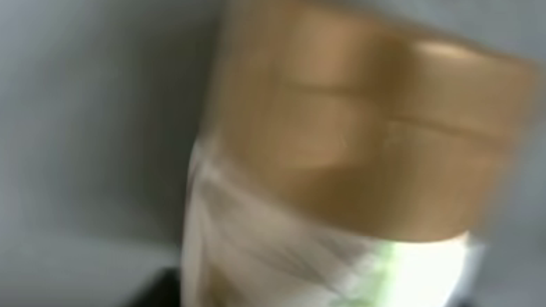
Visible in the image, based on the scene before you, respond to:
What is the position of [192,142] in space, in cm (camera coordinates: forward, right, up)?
(11.0, -1.9, 0.3)

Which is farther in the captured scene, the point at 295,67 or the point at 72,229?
the point at 72,229

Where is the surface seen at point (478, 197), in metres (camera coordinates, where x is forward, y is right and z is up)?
(0.103, 0.047, -0.010)

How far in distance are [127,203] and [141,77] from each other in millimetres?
32

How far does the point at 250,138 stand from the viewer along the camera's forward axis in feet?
0.306

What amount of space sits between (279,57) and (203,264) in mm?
43

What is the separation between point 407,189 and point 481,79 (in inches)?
1.12

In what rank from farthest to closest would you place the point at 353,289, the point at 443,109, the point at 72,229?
the point at 72,229
the point at 443,109
the point at 353,289

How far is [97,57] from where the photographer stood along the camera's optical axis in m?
0.109

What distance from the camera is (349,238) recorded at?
0.249 ft

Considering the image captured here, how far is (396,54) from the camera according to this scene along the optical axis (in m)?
0.090

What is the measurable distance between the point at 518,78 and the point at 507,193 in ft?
0.087

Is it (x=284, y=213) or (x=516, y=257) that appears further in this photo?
(x=516, y=257)

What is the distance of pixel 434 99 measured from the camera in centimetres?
9.4

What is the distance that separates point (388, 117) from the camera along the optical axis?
0.093 meters

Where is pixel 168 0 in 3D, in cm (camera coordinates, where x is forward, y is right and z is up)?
(10.4, -2.4, 3.6)

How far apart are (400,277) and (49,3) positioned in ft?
0.327

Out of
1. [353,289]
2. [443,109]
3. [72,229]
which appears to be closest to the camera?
[353,289]

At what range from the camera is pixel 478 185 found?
102mm

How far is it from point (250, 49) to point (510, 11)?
2.23 inches

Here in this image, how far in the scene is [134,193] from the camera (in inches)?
4.53

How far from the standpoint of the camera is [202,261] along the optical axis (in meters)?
0.082
